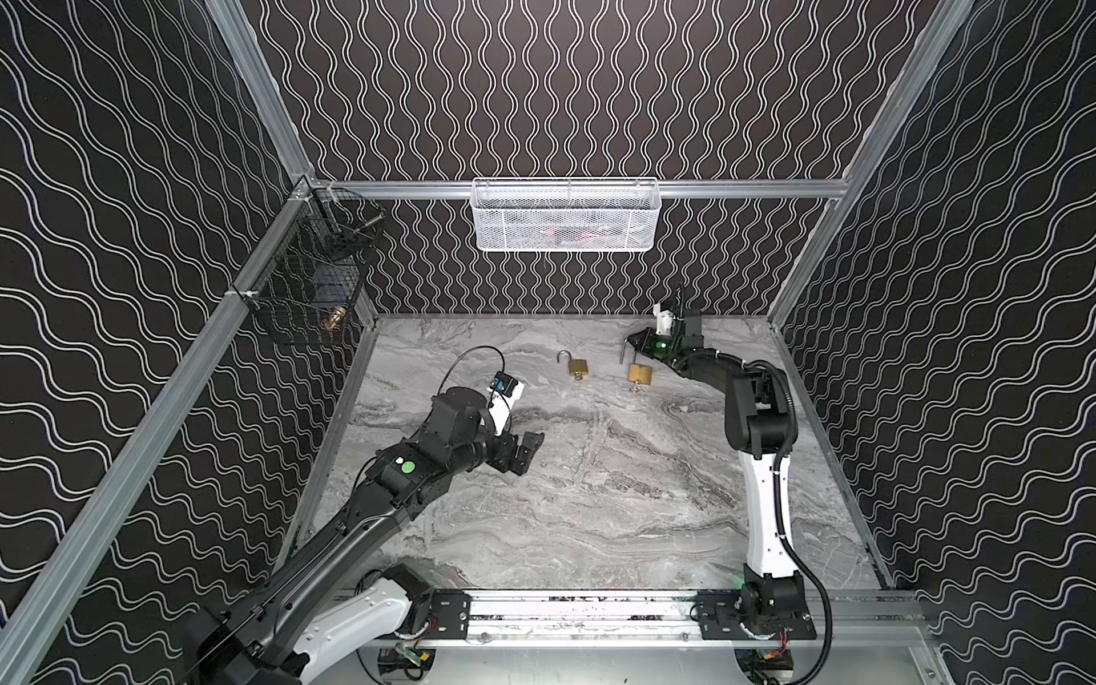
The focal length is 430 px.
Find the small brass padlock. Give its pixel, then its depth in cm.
(577, 368), 111.0 cm
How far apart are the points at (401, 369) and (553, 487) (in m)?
0.51
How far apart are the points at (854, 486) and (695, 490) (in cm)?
37.3
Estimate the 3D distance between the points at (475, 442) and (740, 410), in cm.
41.3
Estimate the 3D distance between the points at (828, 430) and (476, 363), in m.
0.89
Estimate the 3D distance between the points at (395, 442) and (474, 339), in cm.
35.0
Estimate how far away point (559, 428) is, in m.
1.00
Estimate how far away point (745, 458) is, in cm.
68.9
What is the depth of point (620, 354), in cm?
113.1
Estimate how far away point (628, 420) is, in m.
1.02
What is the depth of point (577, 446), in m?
0.97
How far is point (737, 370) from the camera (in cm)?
72.2
